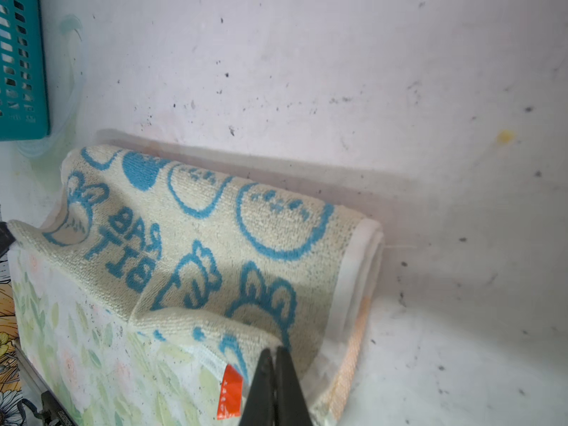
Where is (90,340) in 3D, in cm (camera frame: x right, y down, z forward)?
(-25.2, 15.5, 29.3)

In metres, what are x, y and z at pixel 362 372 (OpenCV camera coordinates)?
(0.039, 0.076, 0.119)

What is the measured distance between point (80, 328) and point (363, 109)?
16.33 inches

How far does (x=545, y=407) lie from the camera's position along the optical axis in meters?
0.087

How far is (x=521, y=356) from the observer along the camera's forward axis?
0.292 ft

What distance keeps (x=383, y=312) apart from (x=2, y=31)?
1.373 ft

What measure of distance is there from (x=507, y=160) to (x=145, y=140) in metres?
0.220

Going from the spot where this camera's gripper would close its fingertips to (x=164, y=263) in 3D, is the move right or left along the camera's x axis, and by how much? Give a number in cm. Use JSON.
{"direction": "left", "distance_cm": 8.1}

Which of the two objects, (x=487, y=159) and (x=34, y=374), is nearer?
(x=487, y=159)

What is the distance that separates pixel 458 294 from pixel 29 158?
0.513 m

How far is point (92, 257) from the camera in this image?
172 millimetres

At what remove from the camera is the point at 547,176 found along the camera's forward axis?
83 millimetres

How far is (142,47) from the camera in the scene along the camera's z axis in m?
0.184

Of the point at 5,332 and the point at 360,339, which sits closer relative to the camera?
the point at 360,339

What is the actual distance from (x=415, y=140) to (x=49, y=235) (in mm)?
259

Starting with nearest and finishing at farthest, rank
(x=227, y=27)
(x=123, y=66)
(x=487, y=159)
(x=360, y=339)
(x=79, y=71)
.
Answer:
1. (x=487, y=159)
2. (x=360, y=339)
3. (x=227, y=27)
4. (x=123, y=66)
5. (x=79, y=71)

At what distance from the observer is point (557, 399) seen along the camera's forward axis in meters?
0.085

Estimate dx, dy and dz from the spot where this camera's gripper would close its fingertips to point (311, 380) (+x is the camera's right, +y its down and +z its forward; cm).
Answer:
(1.6, 1.3, 1.0)

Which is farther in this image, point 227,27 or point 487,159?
point 227,27

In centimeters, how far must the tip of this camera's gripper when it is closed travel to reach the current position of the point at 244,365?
1.5

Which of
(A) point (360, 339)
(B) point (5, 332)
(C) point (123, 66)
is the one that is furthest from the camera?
(B) point (5, 332)

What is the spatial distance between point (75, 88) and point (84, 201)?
0.463 ft

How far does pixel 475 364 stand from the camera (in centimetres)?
9.6

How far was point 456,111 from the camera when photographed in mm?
94

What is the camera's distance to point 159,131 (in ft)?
0.595

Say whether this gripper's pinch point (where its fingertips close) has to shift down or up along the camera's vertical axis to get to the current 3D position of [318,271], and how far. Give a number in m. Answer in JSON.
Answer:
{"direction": "up", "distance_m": 0.031}

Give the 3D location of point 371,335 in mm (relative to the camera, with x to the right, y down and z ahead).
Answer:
(42, 56, 115)
